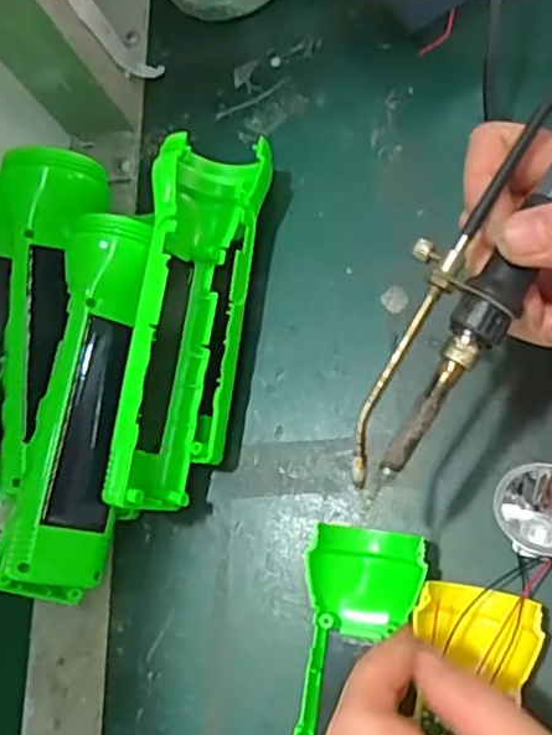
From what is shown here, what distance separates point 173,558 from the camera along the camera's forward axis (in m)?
0.36

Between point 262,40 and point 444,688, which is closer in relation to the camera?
point 444,688

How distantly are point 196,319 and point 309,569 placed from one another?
130mm

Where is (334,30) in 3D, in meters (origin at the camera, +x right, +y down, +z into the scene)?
(0.034, -0.187, 0.422)

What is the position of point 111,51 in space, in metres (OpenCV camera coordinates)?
(-0.085, -0.166, 0.412)

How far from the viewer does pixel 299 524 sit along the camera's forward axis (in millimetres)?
351

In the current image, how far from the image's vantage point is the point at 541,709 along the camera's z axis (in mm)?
302

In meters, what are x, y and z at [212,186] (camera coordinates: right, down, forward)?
(-0.030, -0.087, 0.373)

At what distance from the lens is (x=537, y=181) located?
262 mm

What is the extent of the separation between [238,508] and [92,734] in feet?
0.41

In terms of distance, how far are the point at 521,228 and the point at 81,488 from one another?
214 mm

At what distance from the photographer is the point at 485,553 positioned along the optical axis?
1.065 ft

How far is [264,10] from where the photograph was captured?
1.453 ft

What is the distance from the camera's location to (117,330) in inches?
13.59

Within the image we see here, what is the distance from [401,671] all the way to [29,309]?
0.786 feet

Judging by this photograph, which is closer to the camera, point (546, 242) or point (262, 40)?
point (546, 242)

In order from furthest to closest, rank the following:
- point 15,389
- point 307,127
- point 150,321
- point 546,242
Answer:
1. point 307,127
2. point 15,389
3. point 150,321
4. point 546,242

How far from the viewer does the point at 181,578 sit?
1.178 ft

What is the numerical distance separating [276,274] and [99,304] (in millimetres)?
96

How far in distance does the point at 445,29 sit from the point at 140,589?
0.34 m

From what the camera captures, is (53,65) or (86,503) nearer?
(86,503)

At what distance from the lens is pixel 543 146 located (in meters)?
0.26

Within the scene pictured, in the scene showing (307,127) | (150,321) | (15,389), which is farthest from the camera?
(307,127)
